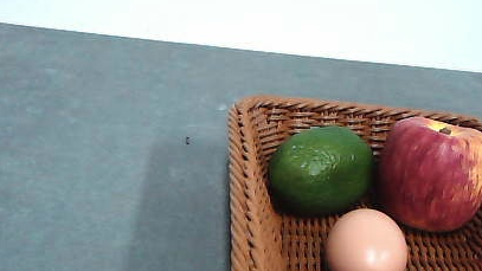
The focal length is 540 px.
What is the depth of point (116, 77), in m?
0.58
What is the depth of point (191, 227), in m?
0.36
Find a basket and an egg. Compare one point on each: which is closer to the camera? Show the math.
Basket: at (254, 238), depth ≈ 24.5 cm
Egg: at (367, 250), depth ≈ 28.4 cm
Depths: 24.5 < 28.4
Closer to the camera: basket
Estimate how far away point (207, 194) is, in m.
0.40
